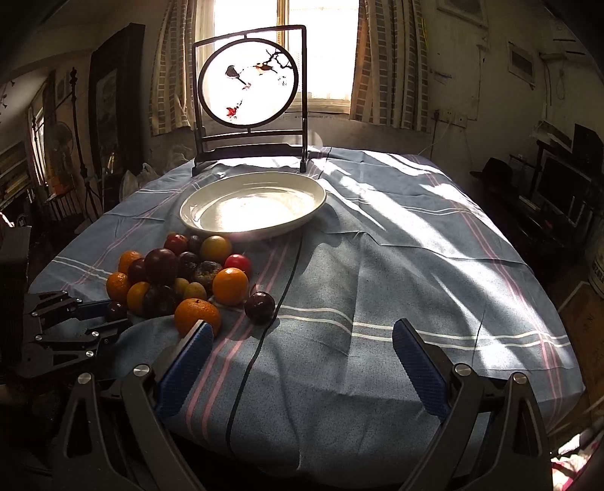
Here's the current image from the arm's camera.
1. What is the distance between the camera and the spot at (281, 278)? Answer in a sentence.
The spot at (281, 278) sits about 27.0 cm away.
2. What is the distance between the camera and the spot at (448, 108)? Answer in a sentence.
The spot at (448, 108) sits about 95.9 cm away.
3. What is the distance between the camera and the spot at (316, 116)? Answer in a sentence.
The spot at (316, 116) sits about 118.0 cm away.
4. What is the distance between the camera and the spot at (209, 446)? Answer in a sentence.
The spot at (209, 446) sits about 12.1 cm away.
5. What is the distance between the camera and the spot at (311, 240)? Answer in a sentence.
The spot at (311, 240) sits about 32.7 cm away.
